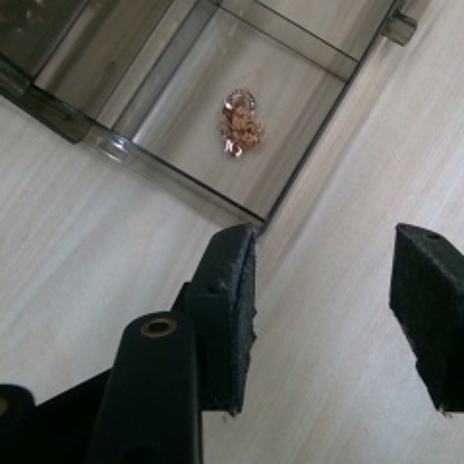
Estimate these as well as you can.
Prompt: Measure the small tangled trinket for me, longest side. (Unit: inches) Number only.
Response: 1.0

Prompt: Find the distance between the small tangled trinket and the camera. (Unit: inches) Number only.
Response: 6.6

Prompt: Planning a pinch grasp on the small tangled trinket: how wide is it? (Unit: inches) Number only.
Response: 0.6

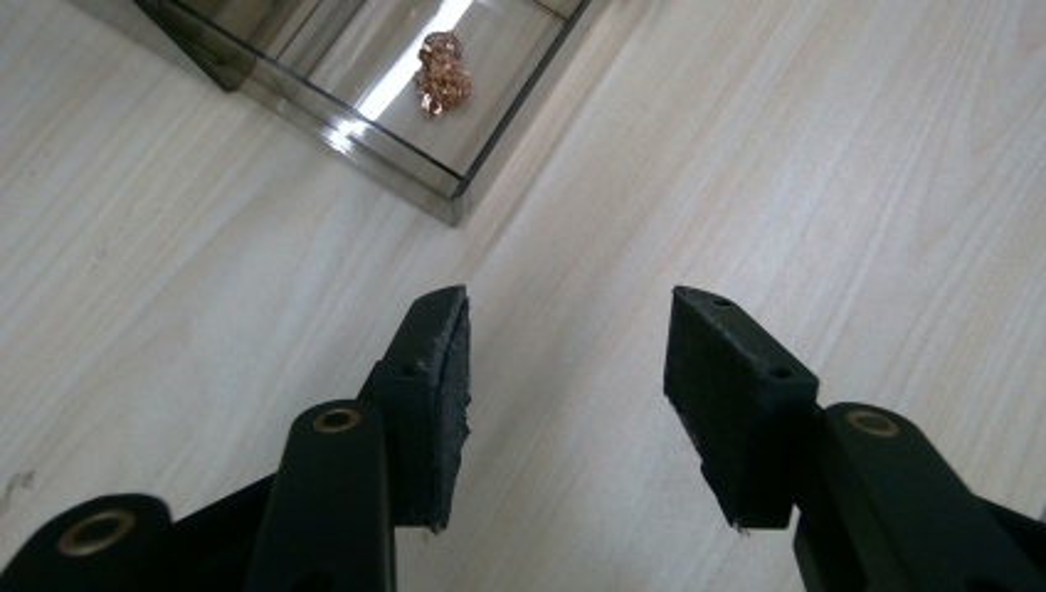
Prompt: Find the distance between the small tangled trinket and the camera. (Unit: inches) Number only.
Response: 6.7

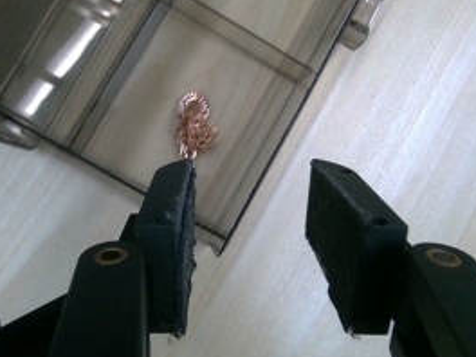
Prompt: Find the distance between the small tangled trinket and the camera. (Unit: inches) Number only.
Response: 6.4

